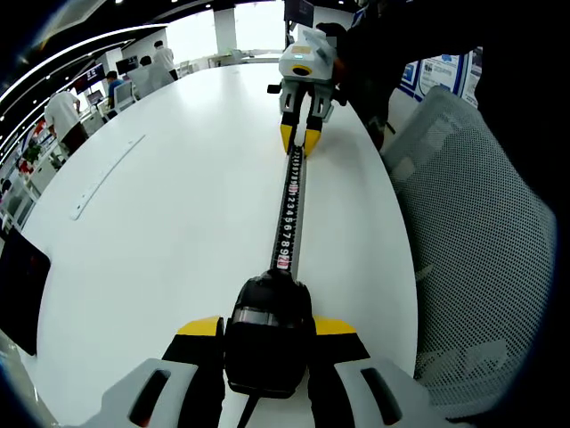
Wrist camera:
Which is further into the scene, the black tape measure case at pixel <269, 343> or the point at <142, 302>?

The point at <142, 302>.

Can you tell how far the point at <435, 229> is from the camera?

18.9 cm.

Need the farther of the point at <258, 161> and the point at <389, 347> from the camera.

The point at <258, 161>.

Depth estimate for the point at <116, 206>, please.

24.4 cm.

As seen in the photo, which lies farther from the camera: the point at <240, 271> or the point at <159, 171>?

The point at <159, 171>.

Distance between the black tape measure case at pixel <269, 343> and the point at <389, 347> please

14.9 cm.

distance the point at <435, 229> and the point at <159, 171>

45.0 cm.

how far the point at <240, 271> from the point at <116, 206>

26.4 cm.

